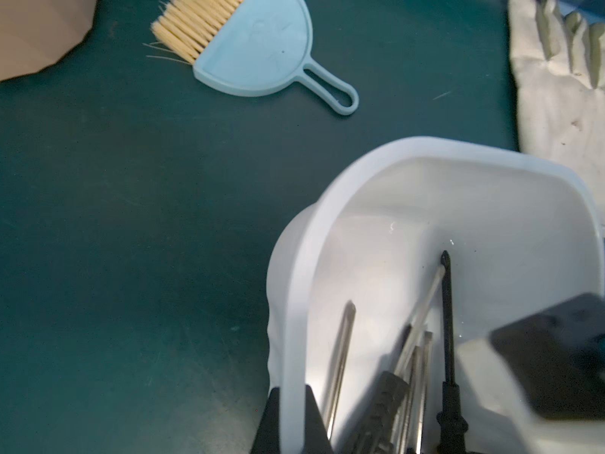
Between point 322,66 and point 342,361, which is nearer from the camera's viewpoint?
point 342,361

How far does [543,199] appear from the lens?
12.7cm

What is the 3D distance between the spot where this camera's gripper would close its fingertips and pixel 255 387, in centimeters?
8.1

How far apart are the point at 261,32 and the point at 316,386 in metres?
0.24

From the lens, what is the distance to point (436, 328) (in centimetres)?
17.3

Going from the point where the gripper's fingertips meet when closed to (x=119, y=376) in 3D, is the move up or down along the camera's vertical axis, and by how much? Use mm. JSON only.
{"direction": "down", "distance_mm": 28}

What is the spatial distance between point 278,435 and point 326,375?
95mm

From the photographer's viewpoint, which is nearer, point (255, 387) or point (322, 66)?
point (255, 387)

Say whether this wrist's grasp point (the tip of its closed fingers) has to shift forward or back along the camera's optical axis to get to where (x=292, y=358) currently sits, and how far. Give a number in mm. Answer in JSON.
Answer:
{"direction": "back", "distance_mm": 22}

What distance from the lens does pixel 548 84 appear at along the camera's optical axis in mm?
252

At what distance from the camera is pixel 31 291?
0.14 metres

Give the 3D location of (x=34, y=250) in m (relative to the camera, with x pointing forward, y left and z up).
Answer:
(0.143, 0.160, -0.013)

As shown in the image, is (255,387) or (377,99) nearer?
(255,387)

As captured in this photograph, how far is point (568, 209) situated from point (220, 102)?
0.690 ft

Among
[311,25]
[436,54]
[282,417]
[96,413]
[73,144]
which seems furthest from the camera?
[436,54]

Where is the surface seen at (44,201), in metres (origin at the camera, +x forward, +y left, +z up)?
(0.149, 0.159, 0.015)

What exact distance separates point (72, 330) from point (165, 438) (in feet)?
0.27

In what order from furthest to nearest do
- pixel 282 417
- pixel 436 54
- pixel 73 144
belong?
pixel 436 54 > pixel 73 144 > pixel 282 417

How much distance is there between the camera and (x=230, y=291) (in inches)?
6.49

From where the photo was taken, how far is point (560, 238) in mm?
134

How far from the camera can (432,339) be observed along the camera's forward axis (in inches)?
6.76

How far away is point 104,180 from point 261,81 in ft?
0.41

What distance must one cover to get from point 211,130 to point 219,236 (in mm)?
72

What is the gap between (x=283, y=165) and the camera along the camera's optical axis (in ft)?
0.62

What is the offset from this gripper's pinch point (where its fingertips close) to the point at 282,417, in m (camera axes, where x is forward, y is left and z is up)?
(-0.024, 0.001, 0.005)

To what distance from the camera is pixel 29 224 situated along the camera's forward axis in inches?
5.71

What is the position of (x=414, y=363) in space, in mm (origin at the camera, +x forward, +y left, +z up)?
(166, -73, -84)
